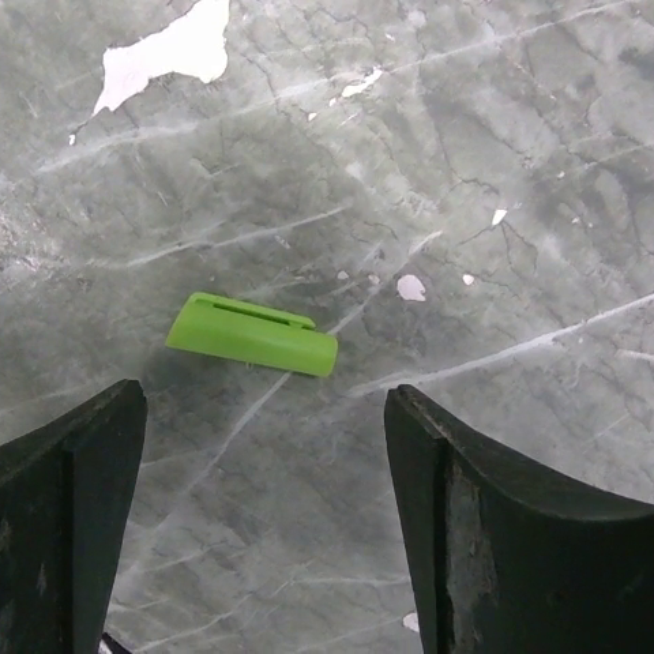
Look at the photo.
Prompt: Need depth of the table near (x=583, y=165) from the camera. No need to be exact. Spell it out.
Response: fifteen centimetres

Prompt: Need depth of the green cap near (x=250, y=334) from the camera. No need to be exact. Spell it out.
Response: fifteen centimetres

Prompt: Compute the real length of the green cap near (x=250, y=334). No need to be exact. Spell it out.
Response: four centimetres

